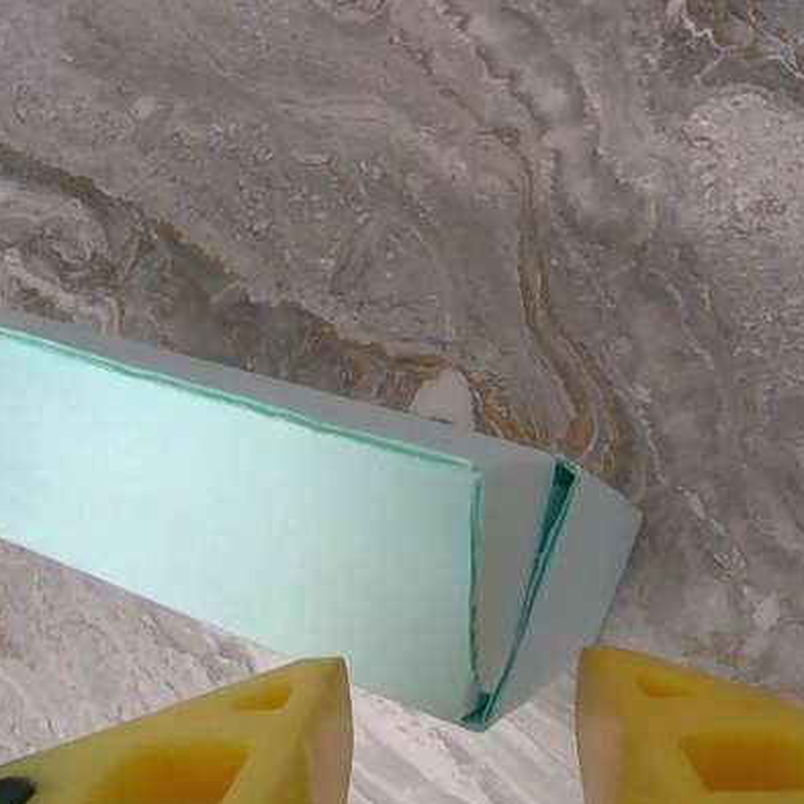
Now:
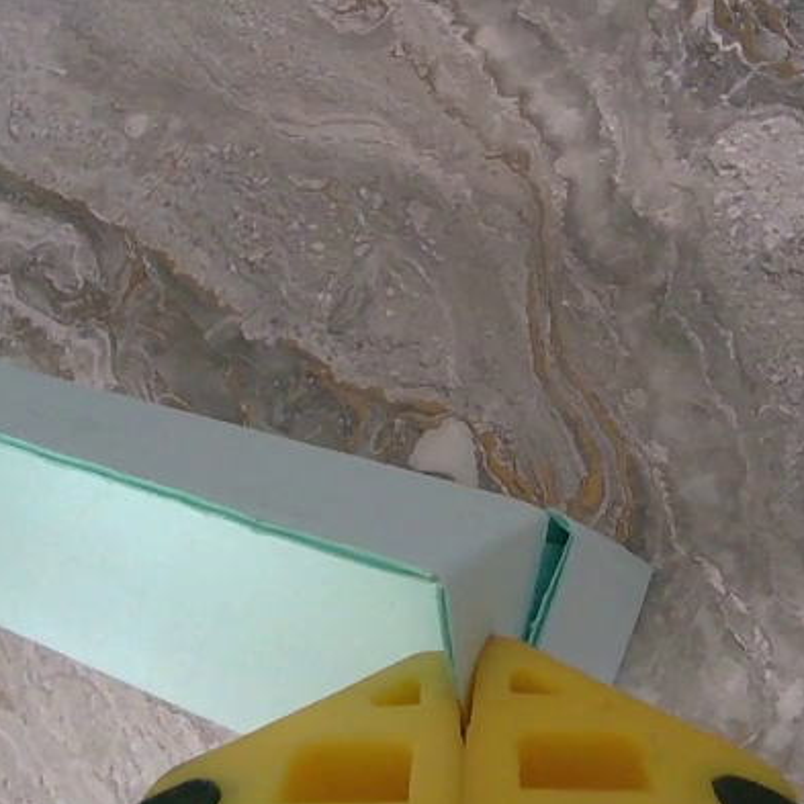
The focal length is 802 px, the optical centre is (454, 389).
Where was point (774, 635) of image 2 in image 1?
[750, 553]
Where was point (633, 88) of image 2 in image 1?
[614, 70]
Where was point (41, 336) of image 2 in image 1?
[49, 305]
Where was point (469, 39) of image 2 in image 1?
[462, 27]
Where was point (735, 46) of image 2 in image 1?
[706, 32]
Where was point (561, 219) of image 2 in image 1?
[550, 187]
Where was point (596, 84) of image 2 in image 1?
[580, 67]
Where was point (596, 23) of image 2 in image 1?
[579, 12]
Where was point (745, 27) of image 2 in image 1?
[715, 15]
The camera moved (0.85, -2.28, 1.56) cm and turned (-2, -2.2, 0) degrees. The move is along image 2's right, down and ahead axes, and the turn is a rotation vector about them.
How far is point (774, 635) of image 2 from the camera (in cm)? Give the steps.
Same point in image 1: (750, 553)
Lens distortion: small
Corrected for the turn = (750, 553) rotated by (2, 2.2, 0) degrees = (783, 526)
Disparity in y = 526 - 635 = -109 px
Pixels from centre = 526 - 389 = 137 px
Depth = (focal length · move down - pixels from centre · move ahead) / disparity = (802 · (-2.28) - 137 · 1.56) / (-109) = (-1828.56 - 213.72) / (-109) = -2042.28 / (-109) = 18.7 cm
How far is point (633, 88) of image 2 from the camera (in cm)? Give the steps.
Same point in image 1: (614, 70)
Lens distortion: small
Corrected for the turn = (614, 70) rotated by (2, 2.2, 0) degrees = (649, 34)
Disparity in y = 34 - 88 = -54 px
Pixels from centre = 34 - 389 = -355 px
Depth = (focal length · move down - pixels from centre · move ahead) / disparity = (802 · (-2.28) - (-355) · 1.56) / (-54) = (-1828.56 - (-553.8)) / (-54) = -1274.76 / (-54) = 23.6 cm
